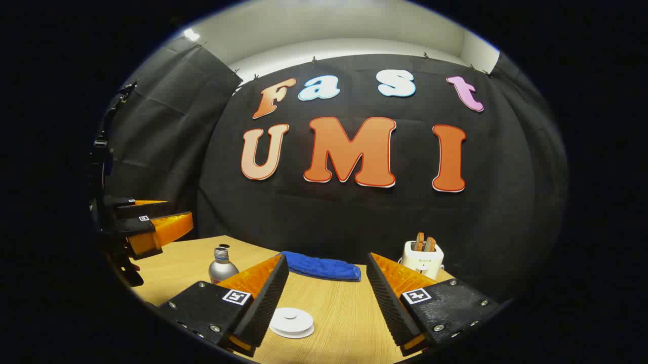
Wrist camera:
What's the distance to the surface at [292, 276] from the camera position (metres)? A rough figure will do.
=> 0.48m
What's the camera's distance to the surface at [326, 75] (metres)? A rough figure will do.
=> 0.72m
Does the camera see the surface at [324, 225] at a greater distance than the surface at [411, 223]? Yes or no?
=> yes
